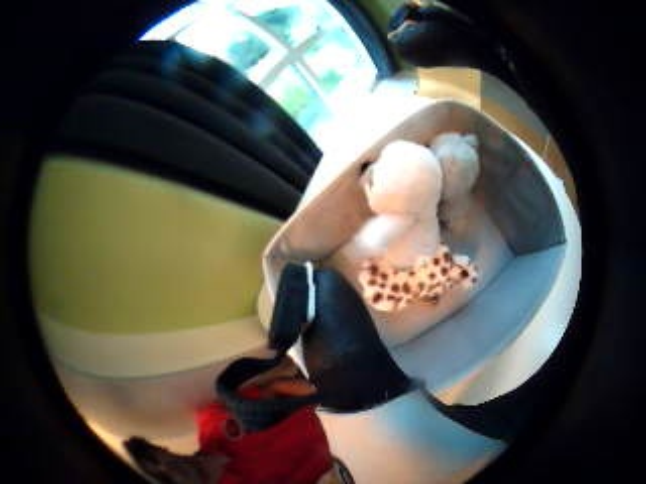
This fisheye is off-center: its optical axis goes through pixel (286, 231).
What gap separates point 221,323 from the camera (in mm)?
394

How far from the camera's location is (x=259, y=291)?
47.1 cm

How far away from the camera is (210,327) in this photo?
0.367 m
